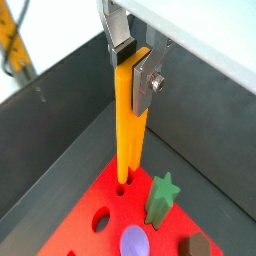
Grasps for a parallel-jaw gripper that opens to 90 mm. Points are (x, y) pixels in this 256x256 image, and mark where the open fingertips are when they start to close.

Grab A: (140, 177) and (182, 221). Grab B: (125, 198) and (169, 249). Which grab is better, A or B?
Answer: A

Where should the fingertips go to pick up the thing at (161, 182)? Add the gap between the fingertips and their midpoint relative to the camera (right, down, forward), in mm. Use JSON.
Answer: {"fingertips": [[144, 183], [178, 213]], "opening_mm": 56, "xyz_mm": [52, 76, 227]}

